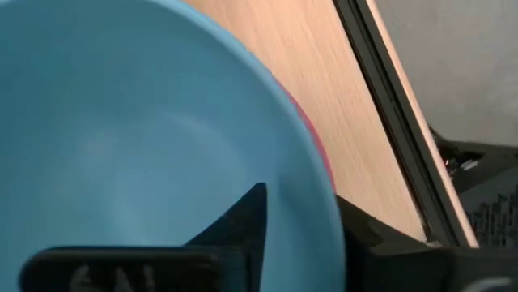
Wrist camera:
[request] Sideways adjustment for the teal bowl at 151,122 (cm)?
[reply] I'd say 7.2 centimetres to the left.
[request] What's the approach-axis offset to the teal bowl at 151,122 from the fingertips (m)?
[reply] 0.048 metres more.
